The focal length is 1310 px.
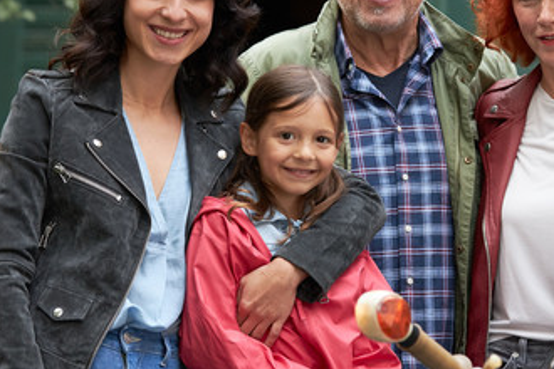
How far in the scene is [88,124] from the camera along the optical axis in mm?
2421

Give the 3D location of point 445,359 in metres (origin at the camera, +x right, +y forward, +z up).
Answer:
(0.24, 1.89, -0.25)

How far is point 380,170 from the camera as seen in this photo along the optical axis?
2.93 m

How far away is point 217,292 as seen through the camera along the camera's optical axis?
238cm

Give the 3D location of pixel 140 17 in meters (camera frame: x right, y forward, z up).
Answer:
(-0.26, 2.49, 0.31)

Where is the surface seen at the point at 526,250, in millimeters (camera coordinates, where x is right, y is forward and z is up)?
(513, 2680, -137)

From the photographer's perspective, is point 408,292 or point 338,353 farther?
point 408,292

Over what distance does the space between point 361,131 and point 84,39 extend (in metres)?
0.72

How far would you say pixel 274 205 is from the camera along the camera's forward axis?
2562 millimetres

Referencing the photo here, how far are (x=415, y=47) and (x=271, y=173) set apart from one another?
71cm

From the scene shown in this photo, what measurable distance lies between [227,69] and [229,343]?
2.07 ft

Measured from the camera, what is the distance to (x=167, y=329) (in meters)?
2.40

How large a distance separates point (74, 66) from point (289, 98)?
0.41m

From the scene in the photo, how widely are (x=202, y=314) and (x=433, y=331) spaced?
72 cm

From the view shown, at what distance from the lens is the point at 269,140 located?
2532 mm

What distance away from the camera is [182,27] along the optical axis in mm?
2488

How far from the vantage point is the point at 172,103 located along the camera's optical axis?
2.63 m

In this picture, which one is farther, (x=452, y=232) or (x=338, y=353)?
(x=452, y=232)

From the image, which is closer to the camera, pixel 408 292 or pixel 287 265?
pixel 287 265

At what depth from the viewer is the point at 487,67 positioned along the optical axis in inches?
125

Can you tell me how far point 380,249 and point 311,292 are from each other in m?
0.49
